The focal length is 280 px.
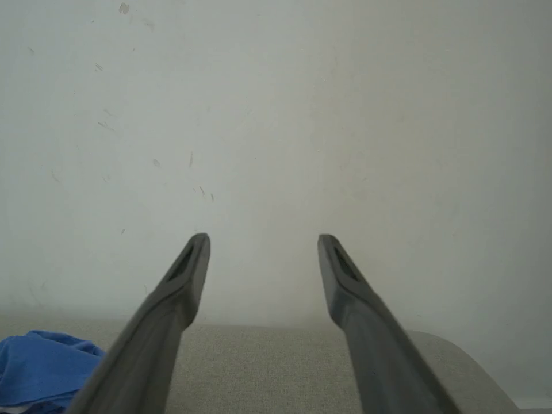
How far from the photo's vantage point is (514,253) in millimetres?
507

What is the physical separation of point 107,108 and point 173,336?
51.0 centimetres

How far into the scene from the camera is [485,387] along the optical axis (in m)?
0.351

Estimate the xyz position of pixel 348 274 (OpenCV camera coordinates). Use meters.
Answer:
(0.023, 0.022, 0.090)

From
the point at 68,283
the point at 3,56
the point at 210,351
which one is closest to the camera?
the point at 210,351

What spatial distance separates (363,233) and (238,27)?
38.5 cm

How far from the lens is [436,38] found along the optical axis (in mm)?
429

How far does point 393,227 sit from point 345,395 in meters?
0.287

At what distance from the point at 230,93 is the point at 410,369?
0.462 metres

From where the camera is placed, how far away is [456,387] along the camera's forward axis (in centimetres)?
34.8

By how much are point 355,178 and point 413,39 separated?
216 mm

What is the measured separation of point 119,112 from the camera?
468mm

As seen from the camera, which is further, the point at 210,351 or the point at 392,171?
the point at 392,171

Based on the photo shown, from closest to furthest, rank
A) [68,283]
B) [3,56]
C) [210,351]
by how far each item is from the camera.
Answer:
[210,351], [3,56], [68,283]

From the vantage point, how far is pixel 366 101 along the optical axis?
0.451 m

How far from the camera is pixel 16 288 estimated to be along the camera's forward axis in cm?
56.3

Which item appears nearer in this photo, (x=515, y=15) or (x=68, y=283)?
(x=515, y=15)

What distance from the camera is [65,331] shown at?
0.397 meters

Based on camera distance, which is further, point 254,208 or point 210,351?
point 254,208

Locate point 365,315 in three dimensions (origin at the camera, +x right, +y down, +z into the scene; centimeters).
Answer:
(2.4, 2.9, 7.3)

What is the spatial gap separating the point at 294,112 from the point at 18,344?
0.446 metres

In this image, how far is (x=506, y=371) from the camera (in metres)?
0.566

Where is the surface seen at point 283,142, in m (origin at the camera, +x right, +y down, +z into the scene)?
(0.010, -0.106, 0.470)
